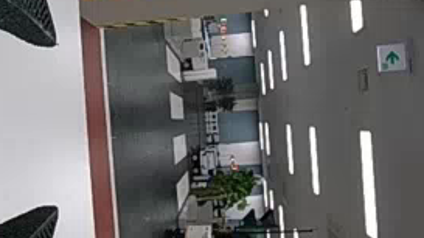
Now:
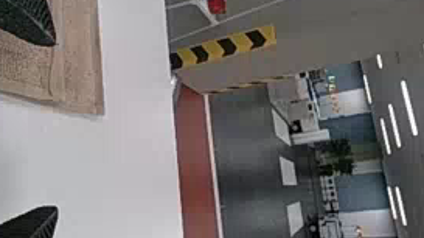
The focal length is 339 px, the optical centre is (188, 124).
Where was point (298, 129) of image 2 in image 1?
[189, 67]
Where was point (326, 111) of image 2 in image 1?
[216, 51]
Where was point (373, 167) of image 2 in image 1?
[250, 105]
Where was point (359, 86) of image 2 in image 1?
[247, 30]
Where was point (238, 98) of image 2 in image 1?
[134, 33]
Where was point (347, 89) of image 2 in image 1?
[236, 32]
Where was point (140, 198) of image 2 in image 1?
[60, 131]
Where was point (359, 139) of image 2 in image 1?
[242, 79]
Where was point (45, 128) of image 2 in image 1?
[1, 85]
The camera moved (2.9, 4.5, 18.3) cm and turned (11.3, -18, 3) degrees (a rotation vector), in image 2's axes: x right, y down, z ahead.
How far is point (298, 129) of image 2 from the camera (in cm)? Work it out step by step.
Match in image 1: (189, 67)
Lens distortion: small
With the camera's turn undone = (189, 67) rotated by (-11.3, 18, -3) degrees = (297, 131)
Parallax in y = 131 − 129 = 2 px, too small to triangulate
Depth ≈ 896.7 cm
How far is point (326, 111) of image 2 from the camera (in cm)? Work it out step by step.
Match in image 1: (216, 51)
Lens distortion: small
With the camera's turn undone = (216, 51) rotated by (-11.3, 18, -3) degrees = (326, 112)
Parallax in y = 112 − 111 = 1 px, too small to triangulate
Depth ≈ 1308.3 cm
